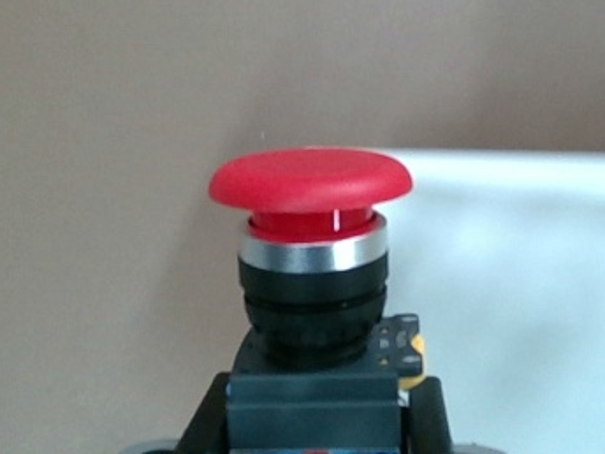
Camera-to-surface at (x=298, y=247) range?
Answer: 0.126 meters
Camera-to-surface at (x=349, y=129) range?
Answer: 0.405 meters
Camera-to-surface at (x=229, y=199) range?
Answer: 0.129 meters
